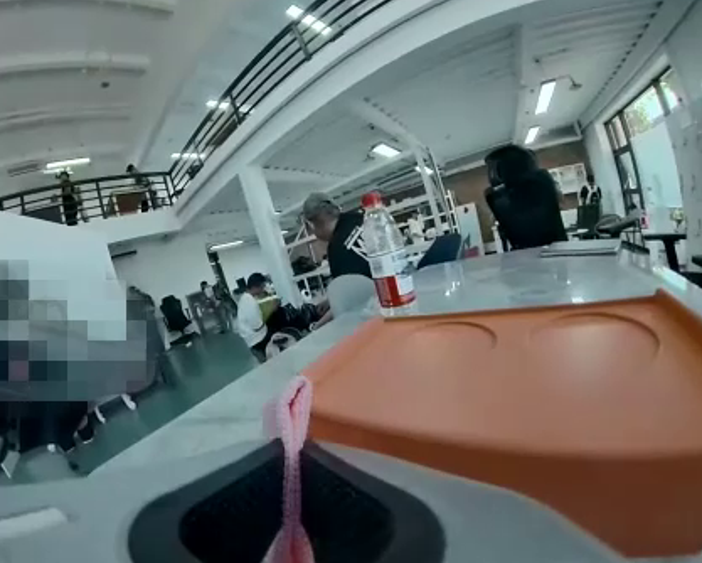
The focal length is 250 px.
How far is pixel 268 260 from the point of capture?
327.1cm

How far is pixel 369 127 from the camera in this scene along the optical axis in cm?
359.9

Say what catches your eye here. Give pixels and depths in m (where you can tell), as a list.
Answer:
- box [558,398]
- cloth [292,466]: 0.084 m

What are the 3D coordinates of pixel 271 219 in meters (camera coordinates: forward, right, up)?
(3.219, -1.014, 0.828)

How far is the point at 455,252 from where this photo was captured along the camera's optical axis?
1274 millimetres

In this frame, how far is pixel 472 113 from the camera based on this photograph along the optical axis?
3.769m

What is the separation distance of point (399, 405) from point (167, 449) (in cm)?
26.7

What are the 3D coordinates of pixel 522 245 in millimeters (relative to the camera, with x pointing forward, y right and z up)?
(1245, 885, 200)

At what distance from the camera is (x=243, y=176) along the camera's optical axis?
125.12 inches

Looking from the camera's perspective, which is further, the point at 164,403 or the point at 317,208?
the point at 164,403

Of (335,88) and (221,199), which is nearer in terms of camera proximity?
(335,88)

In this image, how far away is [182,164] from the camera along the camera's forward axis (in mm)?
3917

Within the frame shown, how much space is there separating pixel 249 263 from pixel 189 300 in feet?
5.024

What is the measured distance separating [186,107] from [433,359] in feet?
17.282

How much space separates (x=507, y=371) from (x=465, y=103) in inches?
179.68

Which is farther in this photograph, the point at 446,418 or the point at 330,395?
the point at 330,395

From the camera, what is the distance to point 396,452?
10.6 cm

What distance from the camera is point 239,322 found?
2309 mm
